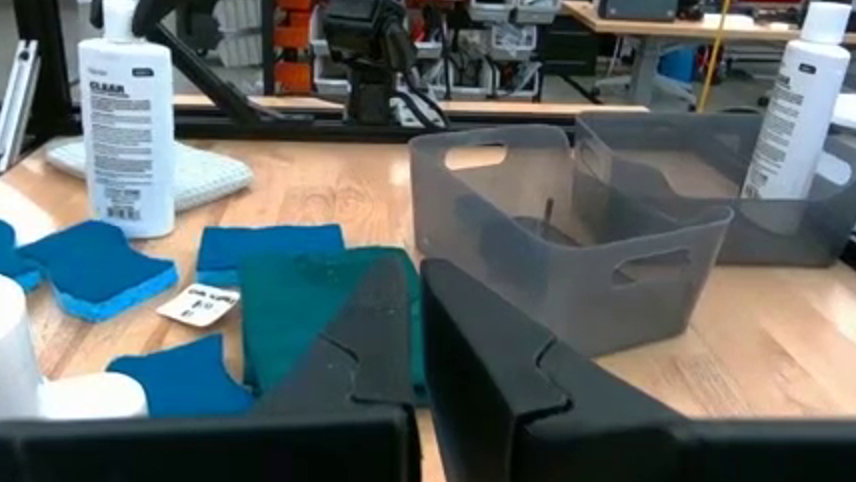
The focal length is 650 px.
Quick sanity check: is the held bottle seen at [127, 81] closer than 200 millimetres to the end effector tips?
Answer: No.
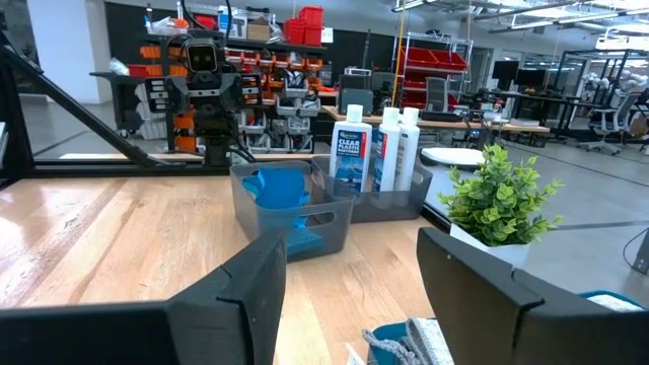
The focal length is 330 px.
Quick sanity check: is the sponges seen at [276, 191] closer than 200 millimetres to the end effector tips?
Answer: No.
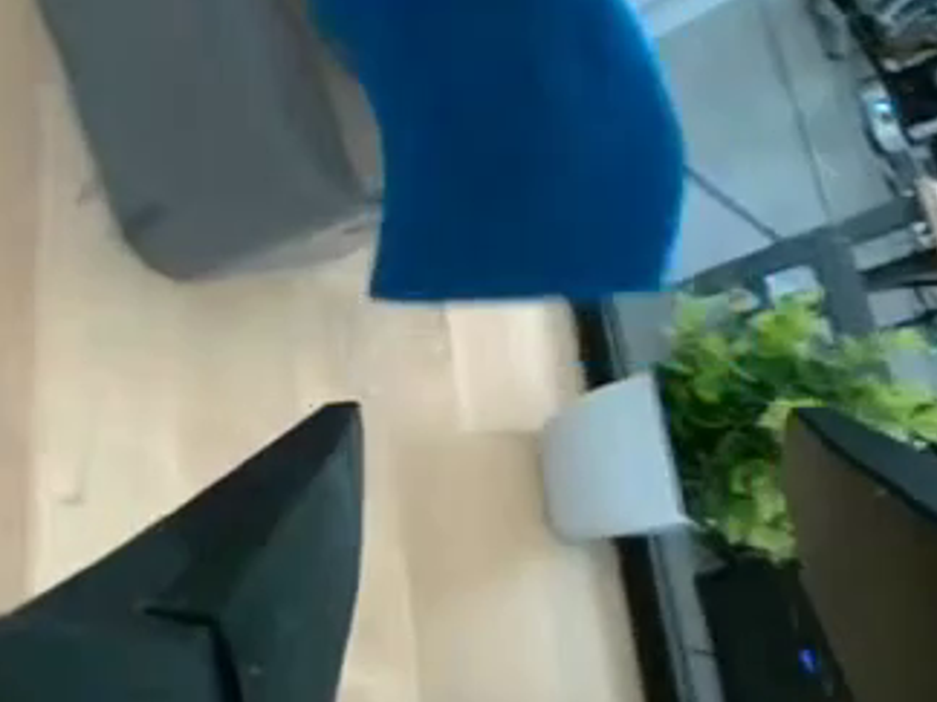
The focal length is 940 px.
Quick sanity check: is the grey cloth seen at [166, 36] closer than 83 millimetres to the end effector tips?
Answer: No.
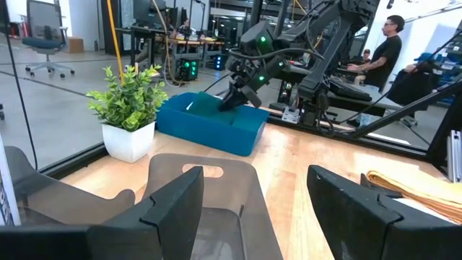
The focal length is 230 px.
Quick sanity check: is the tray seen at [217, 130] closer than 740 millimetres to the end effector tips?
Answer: Yes.
